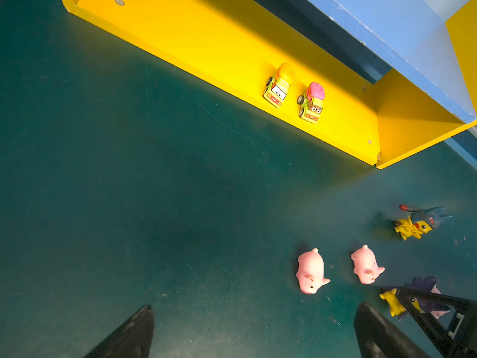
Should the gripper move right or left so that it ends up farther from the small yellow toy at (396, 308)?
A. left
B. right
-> A
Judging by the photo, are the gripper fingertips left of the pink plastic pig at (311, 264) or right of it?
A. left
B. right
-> A
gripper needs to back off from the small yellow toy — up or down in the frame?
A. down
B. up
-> B
